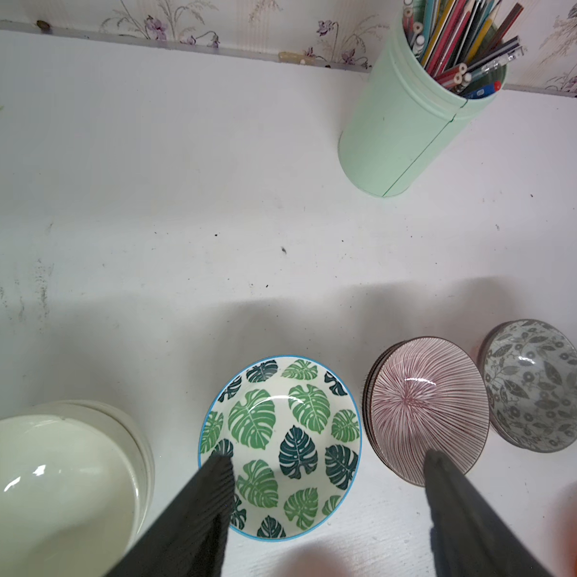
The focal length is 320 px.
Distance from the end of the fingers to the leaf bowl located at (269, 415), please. approx 20.5 cm
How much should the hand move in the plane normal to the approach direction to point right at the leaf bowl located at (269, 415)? left by 5.3 cm, down by 13.6 cm
